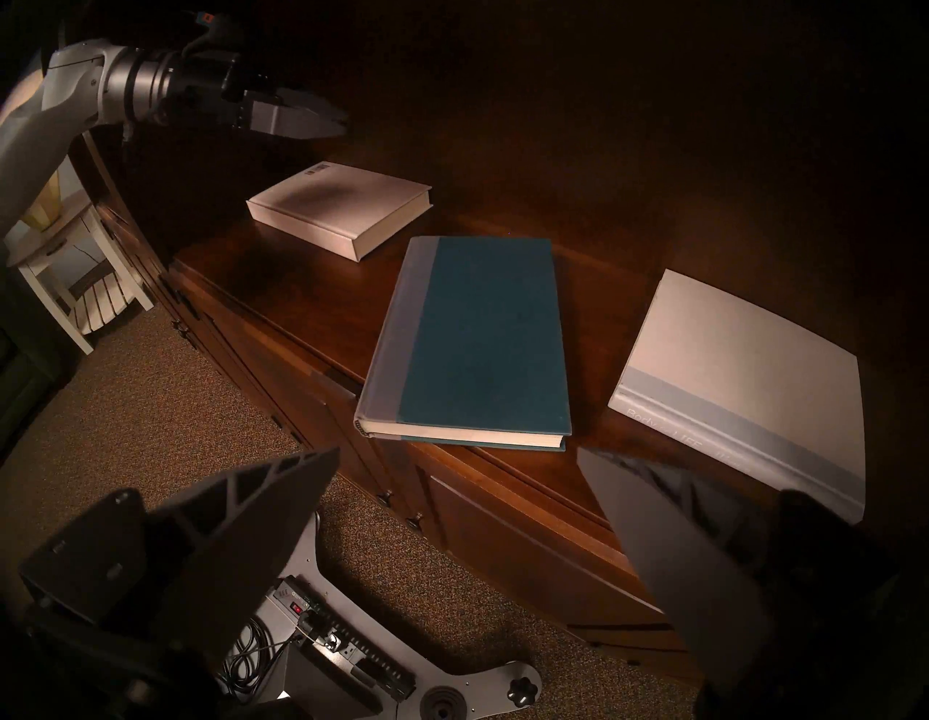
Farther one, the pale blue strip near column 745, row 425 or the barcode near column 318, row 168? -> the barcode
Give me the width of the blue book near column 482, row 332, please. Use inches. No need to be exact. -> 6 inches
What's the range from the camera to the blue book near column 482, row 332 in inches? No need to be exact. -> 12 inches
